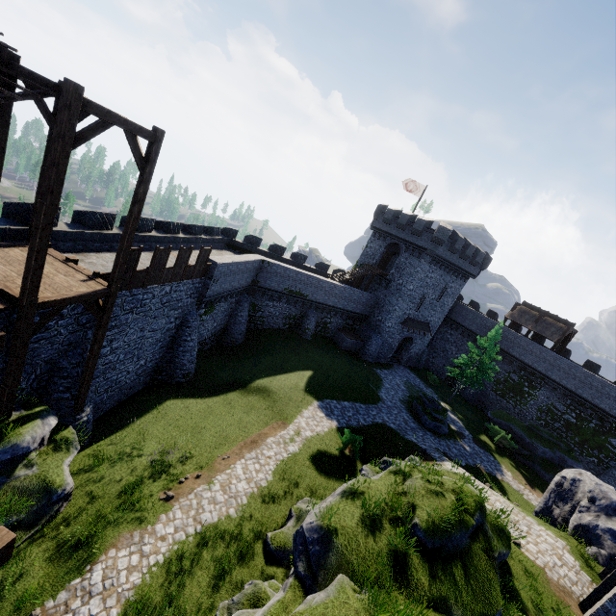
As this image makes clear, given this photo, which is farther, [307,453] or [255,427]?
[255,427]

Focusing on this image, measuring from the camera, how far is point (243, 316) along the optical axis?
2889 centimetres

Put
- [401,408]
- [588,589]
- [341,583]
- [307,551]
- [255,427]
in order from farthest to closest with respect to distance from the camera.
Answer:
[401,408] > [255,427] > [588,589] > [307,551] > [341,583]

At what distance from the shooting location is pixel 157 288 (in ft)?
53.5

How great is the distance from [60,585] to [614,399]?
42703 mm

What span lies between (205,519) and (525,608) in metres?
11.1

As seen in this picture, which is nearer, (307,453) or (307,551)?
(307,551)

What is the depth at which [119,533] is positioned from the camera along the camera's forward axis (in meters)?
10.5

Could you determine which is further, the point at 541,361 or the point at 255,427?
the point at 541,361

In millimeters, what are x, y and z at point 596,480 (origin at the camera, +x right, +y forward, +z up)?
(16335, 17453, -9790)

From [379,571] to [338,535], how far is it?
4.29 feet

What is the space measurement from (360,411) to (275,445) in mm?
9473

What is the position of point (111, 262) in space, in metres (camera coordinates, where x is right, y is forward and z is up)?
(-9.94, 15.55, 2.31)

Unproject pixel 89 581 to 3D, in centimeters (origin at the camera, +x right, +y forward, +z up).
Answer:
(-645, 907, -806)

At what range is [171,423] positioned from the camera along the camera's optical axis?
17.6 metres

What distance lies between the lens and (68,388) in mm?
12867

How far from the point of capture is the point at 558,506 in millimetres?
17016

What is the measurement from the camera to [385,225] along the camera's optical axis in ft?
128

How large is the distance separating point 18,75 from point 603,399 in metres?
45.4

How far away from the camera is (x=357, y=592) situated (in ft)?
24.9

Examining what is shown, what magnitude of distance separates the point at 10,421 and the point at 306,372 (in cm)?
1973

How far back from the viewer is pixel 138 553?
10000mm

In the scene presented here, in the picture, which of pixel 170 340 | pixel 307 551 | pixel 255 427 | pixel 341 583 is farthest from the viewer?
pixel 170 340
